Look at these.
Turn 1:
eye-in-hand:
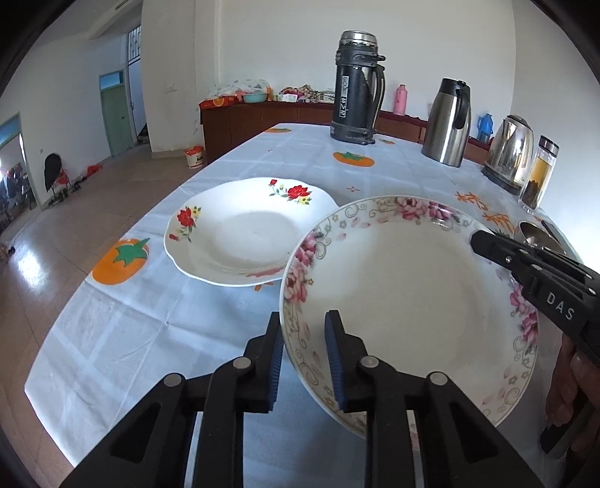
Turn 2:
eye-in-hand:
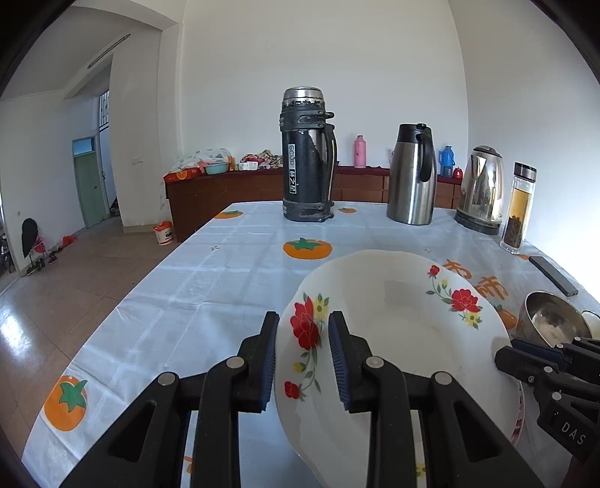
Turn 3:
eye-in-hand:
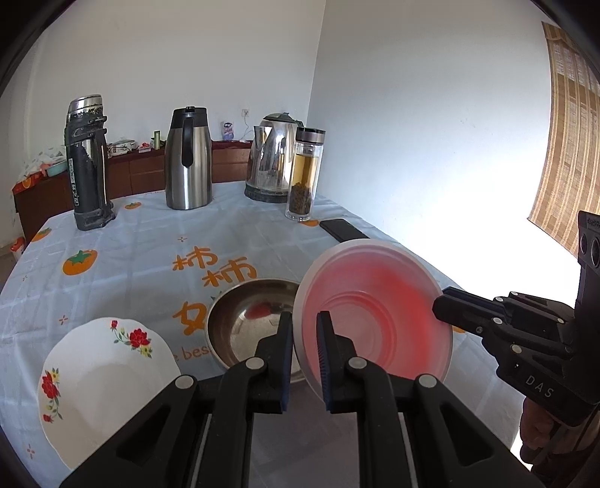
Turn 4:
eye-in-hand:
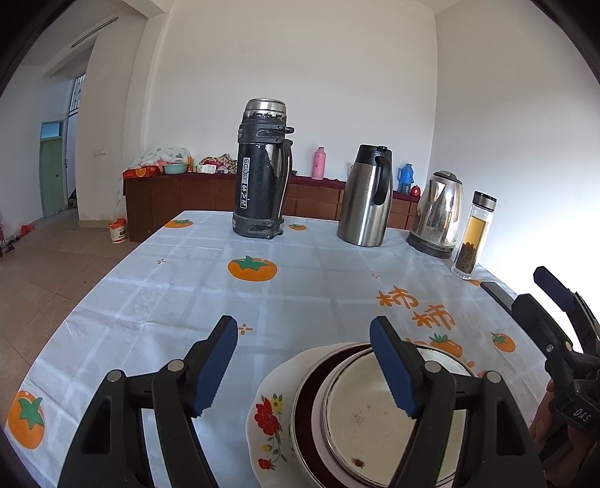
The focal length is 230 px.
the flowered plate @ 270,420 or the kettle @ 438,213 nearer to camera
the flowered plate
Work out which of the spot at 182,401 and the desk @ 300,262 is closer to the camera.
the spot at 182,401
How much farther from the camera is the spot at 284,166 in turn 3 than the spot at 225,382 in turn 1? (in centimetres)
54.1 cm
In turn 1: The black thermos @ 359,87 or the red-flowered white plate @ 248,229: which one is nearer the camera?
the red-flowered white plate
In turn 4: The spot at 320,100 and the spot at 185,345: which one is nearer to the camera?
the spot at 185,345
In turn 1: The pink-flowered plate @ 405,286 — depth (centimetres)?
15.1 cm
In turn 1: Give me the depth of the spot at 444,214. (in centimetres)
16.0 cm
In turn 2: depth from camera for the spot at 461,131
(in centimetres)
196.1 cm
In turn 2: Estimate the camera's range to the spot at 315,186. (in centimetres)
52.3 cm
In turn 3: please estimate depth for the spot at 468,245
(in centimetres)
125.4 cm
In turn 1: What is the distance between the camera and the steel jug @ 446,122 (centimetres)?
45.3 cm
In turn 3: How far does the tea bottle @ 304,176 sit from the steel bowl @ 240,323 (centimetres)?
37.6 cm
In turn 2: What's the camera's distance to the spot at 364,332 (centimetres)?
14.5 cm
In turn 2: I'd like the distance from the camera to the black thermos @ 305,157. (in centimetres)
49.3 cm
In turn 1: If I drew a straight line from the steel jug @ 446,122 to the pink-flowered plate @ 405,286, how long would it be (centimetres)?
58.5 cm
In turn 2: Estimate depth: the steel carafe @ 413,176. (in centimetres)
49.3 cm
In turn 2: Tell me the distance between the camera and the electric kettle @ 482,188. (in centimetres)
47.9 cm
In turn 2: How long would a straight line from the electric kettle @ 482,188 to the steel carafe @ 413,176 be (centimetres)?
23.5 cm
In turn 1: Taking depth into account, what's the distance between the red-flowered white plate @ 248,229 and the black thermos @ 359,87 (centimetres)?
49.7 cm
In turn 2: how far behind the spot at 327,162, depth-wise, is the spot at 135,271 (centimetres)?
150.1 cm
